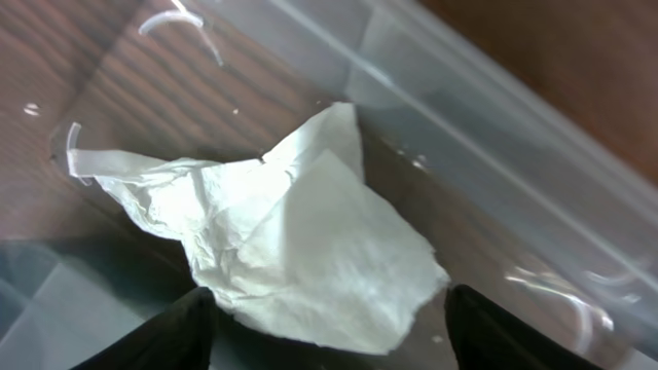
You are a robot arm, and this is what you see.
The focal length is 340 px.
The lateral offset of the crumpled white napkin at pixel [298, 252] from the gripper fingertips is 1.4 cm to the left.
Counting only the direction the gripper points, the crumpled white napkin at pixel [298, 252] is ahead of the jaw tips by 4.8 cm.
